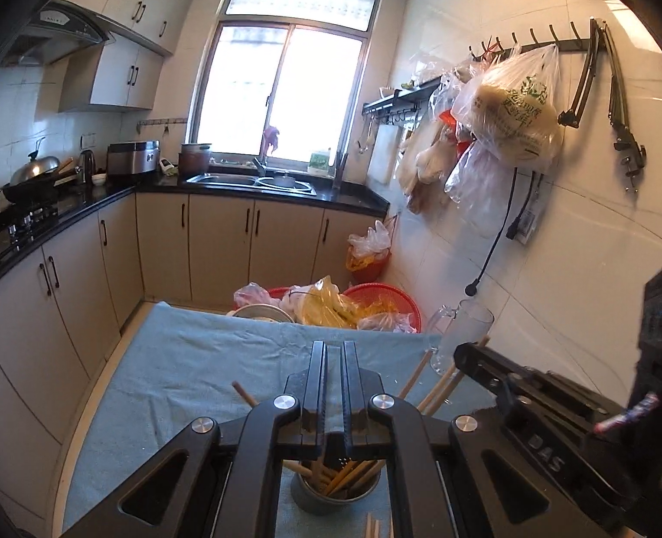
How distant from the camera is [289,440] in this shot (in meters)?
0.067

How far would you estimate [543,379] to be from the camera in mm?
119

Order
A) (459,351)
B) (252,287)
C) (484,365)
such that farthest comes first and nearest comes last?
(252,287) → (459,351) → (484,365)

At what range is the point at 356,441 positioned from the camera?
0.068m

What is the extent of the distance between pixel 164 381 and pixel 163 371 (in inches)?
0.84

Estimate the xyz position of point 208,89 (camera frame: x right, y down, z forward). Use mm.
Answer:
(-898, -1325, 1474)

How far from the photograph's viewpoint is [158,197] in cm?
119.3

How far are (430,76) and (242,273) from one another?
4.464ft

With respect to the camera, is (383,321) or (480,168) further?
(383,321)

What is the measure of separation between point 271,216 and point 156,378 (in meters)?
1.118

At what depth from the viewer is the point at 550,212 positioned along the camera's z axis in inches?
17.46

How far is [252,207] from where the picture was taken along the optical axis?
131.5 centimetres

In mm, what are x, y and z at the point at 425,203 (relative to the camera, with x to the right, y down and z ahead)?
(376, -265, 1002)

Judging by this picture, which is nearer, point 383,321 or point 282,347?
point 282,347

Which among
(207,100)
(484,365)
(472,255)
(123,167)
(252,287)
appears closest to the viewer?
(484,365)

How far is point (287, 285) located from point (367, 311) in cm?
72.6

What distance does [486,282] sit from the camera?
2.135ft

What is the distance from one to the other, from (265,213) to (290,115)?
0.874 m

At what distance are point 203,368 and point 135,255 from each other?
133.4 cm

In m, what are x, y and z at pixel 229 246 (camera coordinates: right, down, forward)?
(-0.555, -0.129, 1.392)

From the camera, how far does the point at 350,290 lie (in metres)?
0.994

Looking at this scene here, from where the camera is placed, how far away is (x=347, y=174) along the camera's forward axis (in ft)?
5.885
